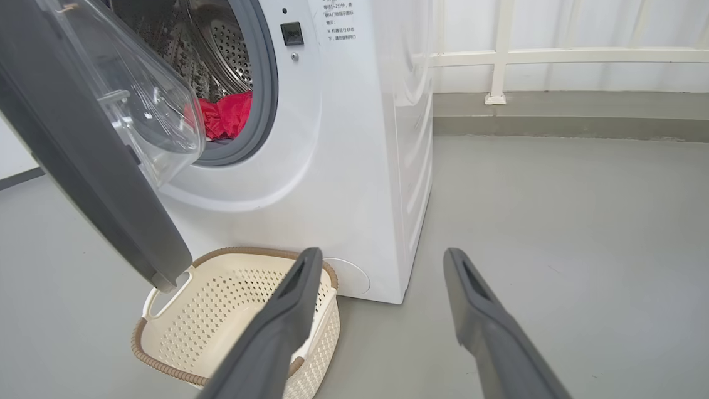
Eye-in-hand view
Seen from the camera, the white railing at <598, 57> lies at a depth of 1041 millimetres.
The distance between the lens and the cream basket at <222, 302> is 617 millimetres.
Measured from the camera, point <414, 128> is 537 millimetres away.
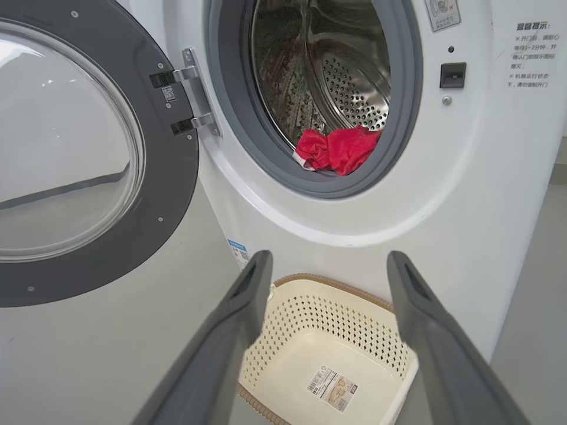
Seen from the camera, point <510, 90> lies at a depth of 225 millimetres.
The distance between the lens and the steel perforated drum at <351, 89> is 774 millimetres.
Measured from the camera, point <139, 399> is 572 millimetres away.
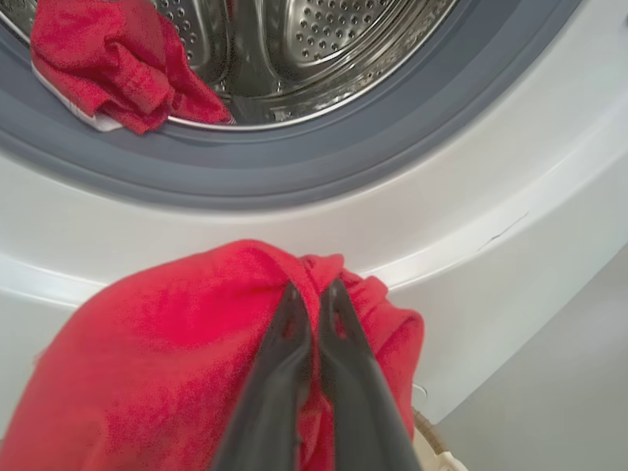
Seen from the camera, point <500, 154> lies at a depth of 216 millimetres.
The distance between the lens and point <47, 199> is 207 millimetres.
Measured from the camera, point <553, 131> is 205 millimetres away.
